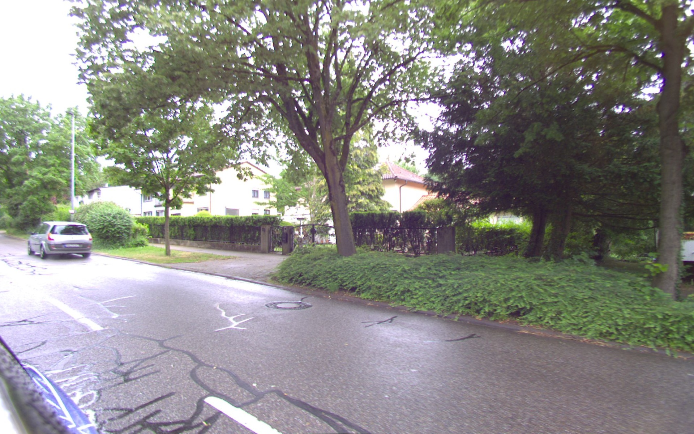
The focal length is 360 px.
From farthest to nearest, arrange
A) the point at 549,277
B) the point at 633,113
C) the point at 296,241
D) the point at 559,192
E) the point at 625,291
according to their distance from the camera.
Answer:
1. the point at 296,241
2. the point at 559,192
3. the point at 633,113
4. the point at 549,277
5. the point at 625,291

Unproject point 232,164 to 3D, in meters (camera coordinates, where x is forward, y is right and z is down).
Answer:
(14.49, -4.39, -2.00)

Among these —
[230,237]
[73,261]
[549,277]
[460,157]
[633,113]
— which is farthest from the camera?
[230,237]

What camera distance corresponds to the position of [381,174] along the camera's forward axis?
22401 millimetres

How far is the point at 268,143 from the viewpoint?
14645 mm

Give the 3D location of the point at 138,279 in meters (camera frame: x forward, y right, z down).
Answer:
(10.24, -5.78, 1.76)

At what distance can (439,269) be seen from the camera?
786 cm

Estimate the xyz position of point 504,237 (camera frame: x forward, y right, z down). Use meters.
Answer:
(16.69, 7.55, 0.97)

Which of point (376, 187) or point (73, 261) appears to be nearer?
point (73, 261)

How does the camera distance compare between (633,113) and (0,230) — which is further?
(0,230)

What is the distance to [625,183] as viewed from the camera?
880cm

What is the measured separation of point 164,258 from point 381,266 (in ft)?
41.4

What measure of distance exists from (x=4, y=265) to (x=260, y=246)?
31.5ft

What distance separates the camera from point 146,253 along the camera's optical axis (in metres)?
18.9

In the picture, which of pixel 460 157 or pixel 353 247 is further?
pixel 460 157

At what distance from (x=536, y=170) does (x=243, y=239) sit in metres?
14.3

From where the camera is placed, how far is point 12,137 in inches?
1350

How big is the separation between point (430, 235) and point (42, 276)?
1216cm

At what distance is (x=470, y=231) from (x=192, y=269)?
33.1 ft

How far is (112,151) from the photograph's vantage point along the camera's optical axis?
14858 mm

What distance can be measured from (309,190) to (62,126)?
94.2 feet

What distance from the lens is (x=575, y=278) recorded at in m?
6.15

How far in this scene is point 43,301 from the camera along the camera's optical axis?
696cm
